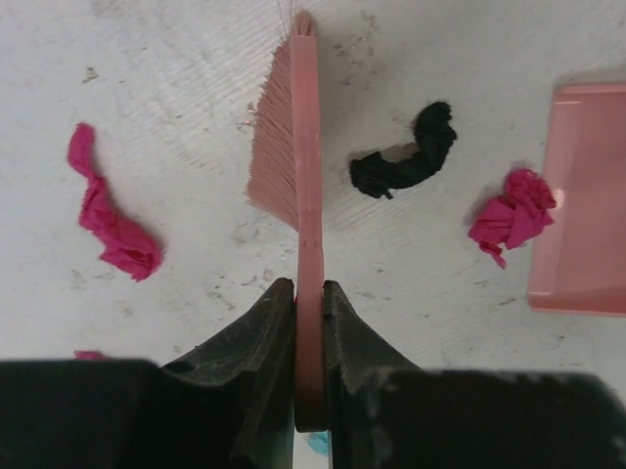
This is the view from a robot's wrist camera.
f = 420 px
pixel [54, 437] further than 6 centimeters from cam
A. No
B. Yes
A
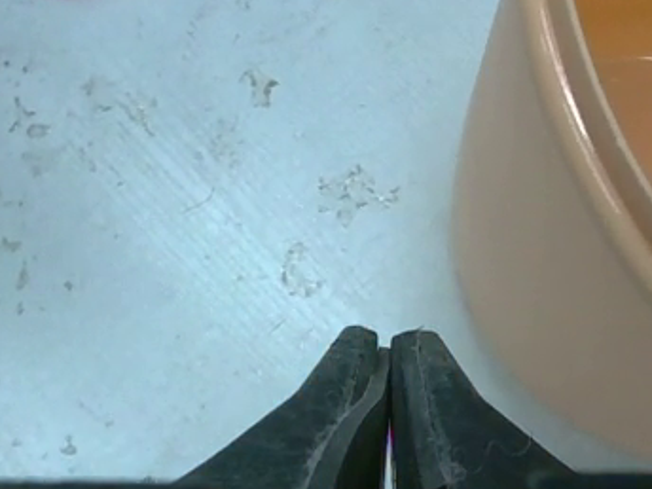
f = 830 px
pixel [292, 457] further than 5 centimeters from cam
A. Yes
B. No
A
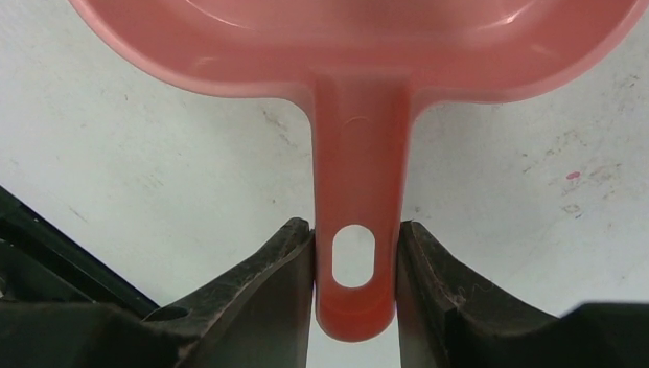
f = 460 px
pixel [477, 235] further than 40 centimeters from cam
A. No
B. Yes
A
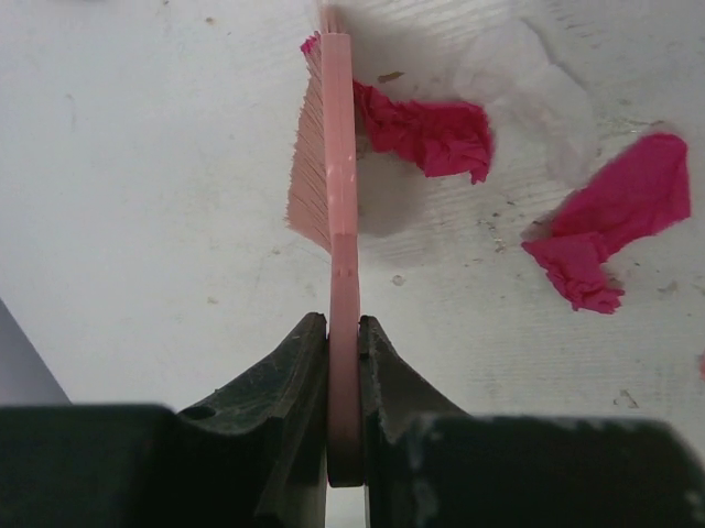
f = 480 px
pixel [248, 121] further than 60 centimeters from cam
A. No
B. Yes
A
